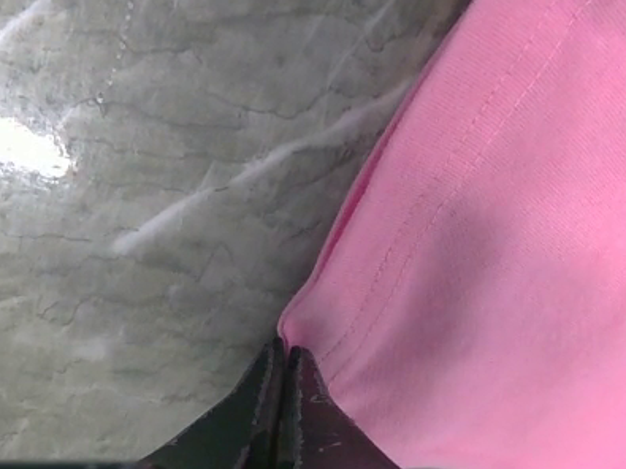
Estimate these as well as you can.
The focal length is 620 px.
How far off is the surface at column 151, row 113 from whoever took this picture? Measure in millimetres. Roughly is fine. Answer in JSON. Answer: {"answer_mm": 120}
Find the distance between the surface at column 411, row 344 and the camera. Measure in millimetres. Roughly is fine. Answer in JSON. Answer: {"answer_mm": 153}
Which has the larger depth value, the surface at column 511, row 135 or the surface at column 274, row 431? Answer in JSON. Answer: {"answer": "surface at column 511, row 135"}
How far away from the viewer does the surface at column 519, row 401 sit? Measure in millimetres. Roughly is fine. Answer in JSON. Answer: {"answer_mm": 166}
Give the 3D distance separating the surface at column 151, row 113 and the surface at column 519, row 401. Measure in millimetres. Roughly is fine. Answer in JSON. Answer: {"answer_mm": 120}
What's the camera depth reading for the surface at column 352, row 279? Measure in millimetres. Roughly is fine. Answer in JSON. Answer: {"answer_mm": 143}
